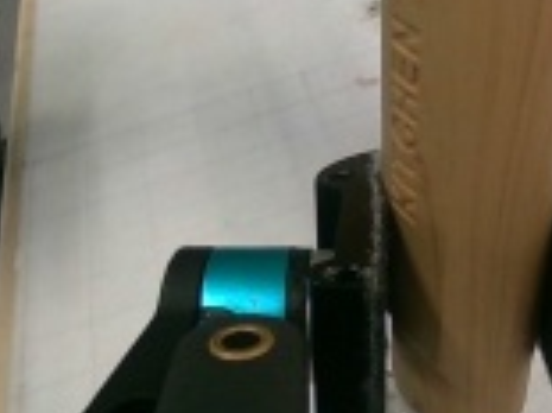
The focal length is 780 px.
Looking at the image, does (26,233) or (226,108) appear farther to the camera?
(226,108)

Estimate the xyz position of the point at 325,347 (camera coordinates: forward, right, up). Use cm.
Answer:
(7.8, 0.5, -1.4)

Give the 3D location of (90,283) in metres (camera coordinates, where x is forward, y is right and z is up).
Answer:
(0.278, -0.062, -0.026)

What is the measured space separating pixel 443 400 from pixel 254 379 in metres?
0.044

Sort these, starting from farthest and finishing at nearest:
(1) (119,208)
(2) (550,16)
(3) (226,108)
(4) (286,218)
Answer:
(3) (226,108)
(1) (119,208)
(4) (286,218)
(2) (550,16)

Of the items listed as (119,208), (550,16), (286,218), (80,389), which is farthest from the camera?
(119,208)

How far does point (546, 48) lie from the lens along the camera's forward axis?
0.077 m

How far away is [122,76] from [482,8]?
311 mm

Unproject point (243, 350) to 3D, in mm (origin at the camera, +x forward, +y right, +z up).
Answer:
(69, -3, -13)

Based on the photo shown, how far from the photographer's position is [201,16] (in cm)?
39.5

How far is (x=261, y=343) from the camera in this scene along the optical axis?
2.71 inches

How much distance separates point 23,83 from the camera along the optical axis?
392 millimetres

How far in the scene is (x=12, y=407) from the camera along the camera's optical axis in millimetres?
249

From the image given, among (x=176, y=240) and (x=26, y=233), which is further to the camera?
(x=26, y=233)

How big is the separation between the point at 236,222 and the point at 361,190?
189 mm

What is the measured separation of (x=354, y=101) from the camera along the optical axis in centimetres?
31.0

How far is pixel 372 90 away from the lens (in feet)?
1.026

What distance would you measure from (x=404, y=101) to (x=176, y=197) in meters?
0.219

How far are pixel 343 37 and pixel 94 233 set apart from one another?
139mm

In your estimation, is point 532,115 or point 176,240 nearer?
point 532,115

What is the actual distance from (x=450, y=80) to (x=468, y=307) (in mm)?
28

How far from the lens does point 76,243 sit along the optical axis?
0.965ft

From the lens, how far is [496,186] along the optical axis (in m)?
0.083
